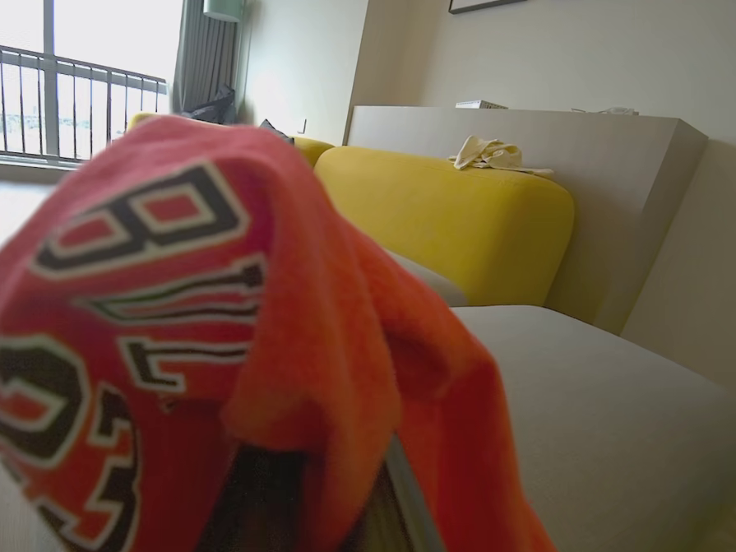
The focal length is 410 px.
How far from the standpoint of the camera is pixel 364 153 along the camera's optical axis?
5.183 ft

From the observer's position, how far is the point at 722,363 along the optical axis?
3.960 feet

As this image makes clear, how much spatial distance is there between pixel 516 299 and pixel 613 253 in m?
0.291

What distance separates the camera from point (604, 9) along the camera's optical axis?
1447 millimetres

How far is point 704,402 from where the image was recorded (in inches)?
26.50

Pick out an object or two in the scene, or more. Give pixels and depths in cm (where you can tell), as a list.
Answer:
- jersey (164, 306)
- seat (599, 405): 58.4 cm
- yellow cushion (451, 215): 120.6 cm

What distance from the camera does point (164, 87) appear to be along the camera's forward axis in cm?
317.5

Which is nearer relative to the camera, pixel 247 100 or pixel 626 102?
pixel 626 102

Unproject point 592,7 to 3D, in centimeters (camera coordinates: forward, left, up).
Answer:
(147.5, -77.8, 93.3)

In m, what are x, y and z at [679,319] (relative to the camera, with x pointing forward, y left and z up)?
(1.286, -0.905, -0.127)

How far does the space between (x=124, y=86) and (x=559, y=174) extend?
3.269m

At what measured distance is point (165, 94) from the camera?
3.207 m

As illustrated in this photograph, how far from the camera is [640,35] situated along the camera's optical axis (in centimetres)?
137.0

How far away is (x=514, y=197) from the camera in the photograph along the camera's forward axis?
42.76 inches

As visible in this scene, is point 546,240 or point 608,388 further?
point 546,240

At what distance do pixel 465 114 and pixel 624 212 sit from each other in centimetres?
66.0

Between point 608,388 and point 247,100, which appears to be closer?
point 608,388

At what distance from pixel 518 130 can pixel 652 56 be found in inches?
18.01
